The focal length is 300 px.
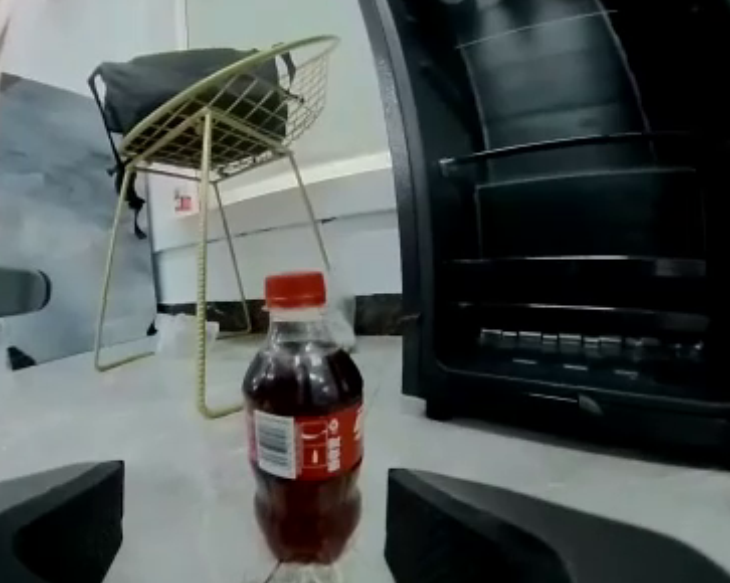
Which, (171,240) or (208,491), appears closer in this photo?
(208,491)

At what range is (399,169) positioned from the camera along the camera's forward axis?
31.9 centimetres

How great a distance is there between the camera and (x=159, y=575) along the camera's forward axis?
3.88 inches

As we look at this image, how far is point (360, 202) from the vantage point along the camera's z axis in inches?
30.05

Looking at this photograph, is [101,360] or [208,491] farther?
[101,360]

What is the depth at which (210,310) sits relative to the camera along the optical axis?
0.875 metres

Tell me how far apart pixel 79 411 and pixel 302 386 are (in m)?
0.407

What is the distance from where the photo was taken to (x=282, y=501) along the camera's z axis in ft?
0.409

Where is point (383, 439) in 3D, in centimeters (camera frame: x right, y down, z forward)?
(2.4, 14.4, 28.9)

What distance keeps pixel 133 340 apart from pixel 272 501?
926 millimetres

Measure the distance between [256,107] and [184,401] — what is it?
0.497 meters

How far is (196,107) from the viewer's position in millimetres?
395

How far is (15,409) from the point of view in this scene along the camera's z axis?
0.748ft

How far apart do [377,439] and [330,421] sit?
190 mm

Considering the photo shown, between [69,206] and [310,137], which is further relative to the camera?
[310,137]

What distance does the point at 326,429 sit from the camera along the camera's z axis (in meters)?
0.124

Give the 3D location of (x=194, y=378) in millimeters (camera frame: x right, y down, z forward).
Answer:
(-280, 149, 436)

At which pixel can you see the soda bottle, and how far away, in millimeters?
(304, 423), 121 millimeters
